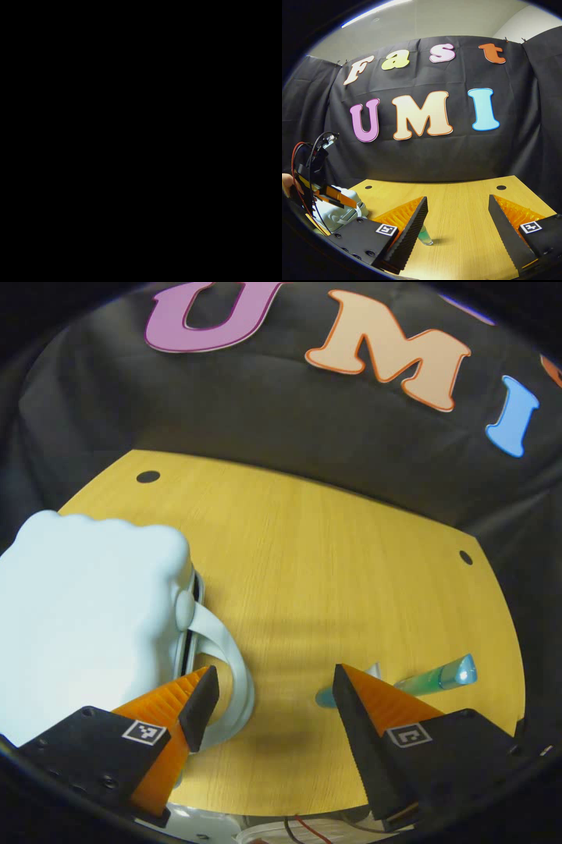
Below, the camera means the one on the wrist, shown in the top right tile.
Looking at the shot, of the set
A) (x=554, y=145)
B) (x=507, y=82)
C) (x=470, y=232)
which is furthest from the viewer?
(x=507, y=82)

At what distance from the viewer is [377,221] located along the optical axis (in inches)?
3.50

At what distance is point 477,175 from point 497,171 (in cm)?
14.1

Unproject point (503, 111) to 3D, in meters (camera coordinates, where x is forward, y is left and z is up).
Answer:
(0.643, -0.489, 0.212)

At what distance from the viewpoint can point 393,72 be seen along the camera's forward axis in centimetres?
81.9

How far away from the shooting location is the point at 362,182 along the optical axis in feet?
2.801

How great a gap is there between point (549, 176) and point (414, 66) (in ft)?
4.442

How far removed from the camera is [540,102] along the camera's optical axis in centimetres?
56.6

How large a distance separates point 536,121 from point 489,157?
47.8 cm

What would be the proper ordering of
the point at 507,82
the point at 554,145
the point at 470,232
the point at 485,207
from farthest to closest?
the point at 507,82, the point at 554,145, the point at 485,207, the point at 470,232

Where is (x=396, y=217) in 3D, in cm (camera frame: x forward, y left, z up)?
(9.9, 3.0, -8.1)

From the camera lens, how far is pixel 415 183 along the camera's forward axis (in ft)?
2.580

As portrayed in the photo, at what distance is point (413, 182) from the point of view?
0.797 metres

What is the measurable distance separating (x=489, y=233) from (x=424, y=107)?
786mm

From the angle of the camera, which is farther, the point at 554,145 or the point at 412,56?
the point at 412,56

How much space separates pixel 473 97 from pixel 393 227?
2.616 ft

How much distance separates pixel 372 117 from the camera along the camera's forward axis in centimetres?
80.4

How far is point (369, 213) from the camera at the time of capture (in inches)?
18.10

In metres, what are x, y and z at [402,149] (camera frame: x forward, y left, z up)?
(0.780, 0.122, -0.065)

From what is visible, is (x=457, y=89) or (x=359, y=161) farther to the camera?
(x=359, y=161)

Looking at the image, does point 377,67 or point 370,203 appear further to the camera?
point 377,67

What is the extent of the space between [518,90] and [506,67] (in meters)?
0.242

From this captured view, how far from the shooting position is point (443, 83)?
752 mm
